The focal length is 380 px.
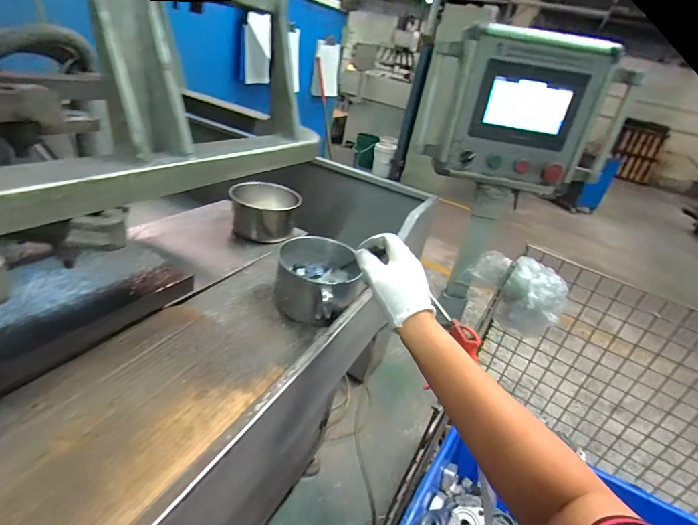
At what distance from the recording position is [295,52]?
1.978m

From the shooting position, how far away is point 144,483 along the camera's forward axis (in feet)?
1.058

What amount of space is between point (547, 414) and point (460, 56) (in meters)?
1.144

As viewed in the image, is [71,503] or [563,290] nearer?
[71,503]

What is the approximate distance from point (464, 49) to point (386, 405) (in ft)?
4.070

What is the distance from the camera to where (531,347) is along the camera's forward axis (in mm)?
1188

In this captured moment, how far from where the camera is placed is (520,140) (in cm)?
76.1

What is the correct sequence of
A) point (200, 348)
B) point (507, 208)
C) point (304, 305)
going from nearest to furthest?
1. point (200, 348)
2. point (304, 305)
3. point (507, 208)

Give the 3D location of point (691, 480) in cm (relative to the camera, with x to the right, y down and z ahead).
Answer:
(106.9, 67.9, 117.6)

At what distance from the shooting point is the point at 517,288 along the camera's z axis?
0.855m

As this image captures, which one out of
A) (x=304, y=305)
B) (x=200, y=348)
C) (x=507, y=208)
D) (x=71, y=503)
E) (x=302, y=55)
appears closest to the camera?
(x=71, y=503)

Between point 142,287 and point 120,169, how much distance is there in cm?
22.4

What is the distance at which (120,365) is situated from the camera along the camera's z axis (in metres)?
0.410

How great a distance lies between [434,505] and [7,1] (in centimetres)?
134.2

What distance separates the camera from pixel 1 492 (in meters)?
0.297

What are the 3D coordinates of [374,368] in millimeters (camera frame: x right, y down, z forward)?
(101, 428, 1525)

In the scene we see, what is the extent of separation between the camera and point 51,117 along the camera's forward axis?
20.03 inches

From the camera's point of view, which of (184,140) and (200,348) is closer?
(184,140)

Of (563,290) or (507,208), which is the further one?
(507,208)

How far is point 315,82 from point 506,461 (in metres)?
2.277

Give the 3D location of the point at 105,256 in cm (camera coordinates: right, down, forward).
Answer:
(-34.3, -0.9, 53.3)

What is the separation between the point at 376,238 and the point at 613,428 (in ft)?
4.103

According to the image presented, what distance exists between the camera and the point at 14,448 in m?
0.321
